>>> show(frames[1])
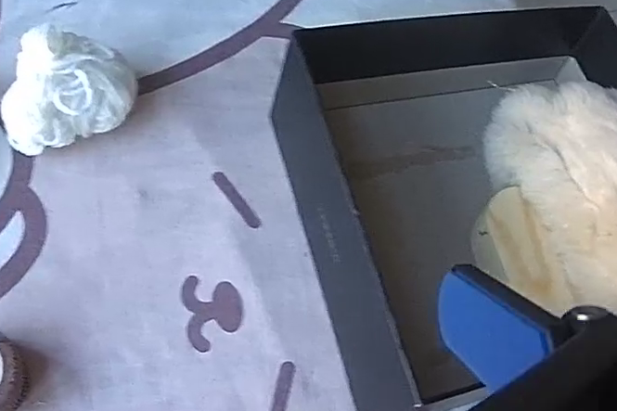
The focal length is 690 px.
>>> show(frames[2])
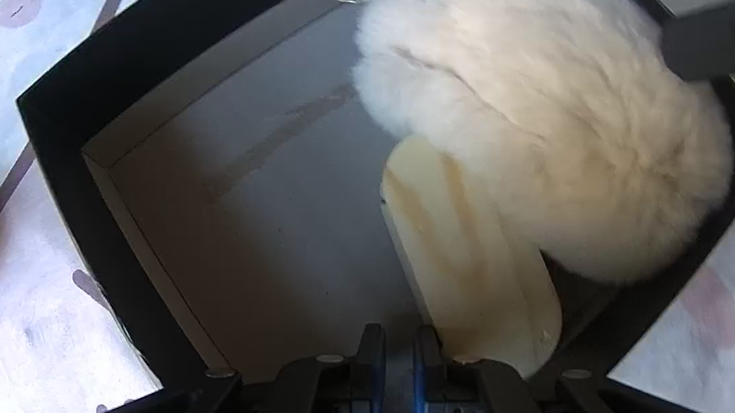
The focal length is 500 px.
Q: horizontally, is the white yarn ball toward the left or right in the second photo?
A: Right
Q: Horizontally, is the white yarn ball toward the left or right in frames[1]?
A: Left
